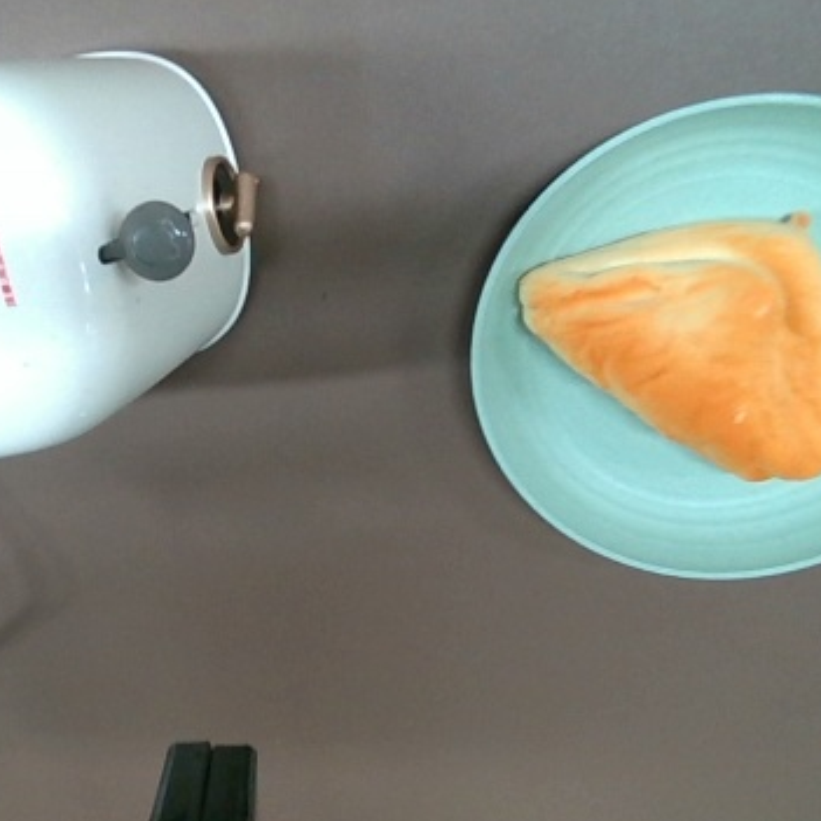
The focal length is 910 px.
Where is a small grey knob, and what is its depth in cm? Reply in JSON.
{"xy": [148, 244], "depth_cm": 27.6}
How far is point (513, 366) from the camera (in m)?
0.402
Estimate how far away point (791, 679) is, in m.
0.433
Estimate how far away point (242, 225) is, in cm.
36.9
